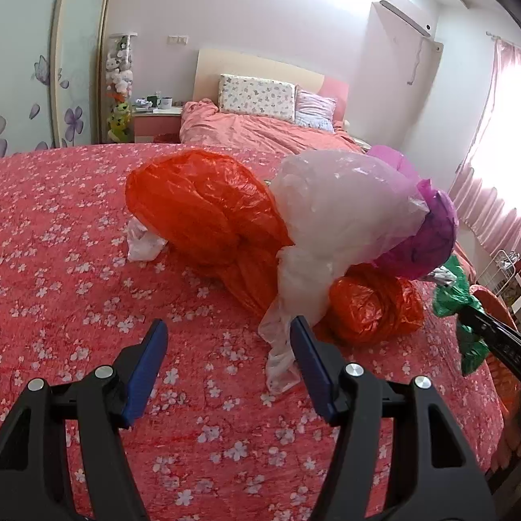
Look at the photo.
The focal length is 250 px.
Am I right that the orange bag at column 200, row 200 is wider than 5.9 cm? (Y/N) Y
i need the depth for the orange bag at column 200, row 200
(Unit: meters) It's about 0.160 m away.
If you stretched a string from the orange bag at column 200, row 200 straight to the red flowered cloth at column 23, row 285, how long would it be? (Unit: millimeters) Around 164 mm, point to point.
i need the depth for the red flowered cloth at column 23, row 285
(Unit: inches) Looks like 6.1 in.
